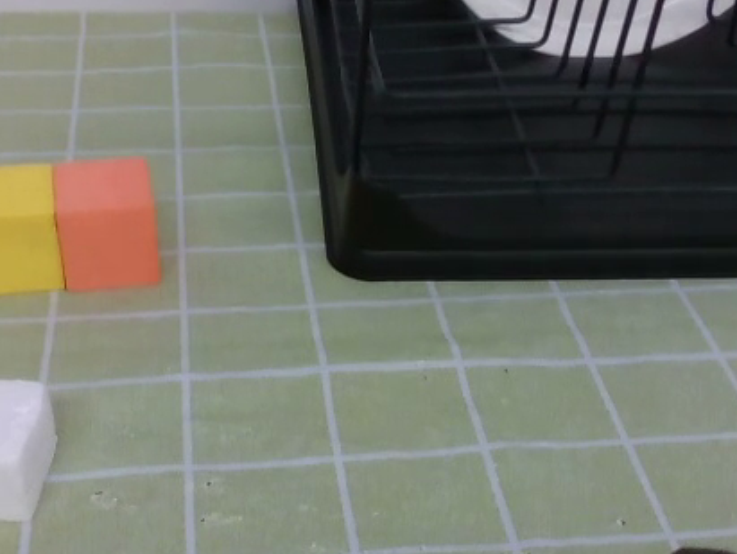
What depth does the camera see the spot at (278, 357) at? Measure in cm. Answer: ~39.3 centimeters
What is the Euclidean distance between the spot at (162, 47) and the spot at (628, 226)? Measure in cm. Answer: ~29.5 centimeters
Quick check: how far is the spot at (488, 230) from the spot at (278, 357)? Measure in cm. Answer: ~10.0 centimeters
